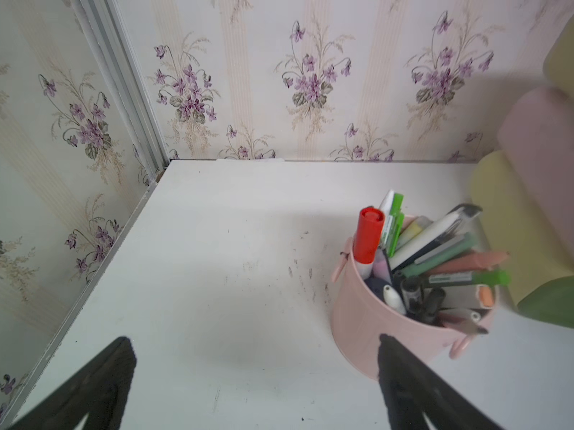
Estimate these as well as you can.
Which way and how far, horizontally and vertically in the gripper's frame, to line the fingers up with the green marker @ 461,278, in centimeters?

Move the gripper 13.7 cm right and 2.4 cm down.

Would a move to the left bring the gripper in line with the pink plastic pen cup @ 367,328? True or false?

False.

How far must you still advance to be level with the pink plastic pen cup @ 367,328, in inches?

Approximately 2.5 in.

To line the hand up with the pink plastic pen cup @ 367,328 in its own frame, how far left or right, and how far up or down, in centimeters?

Move 8.1 cm right and 6.9 cm down.

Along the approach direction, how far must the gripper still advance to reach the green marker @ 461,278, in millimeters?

66 mm ahead.

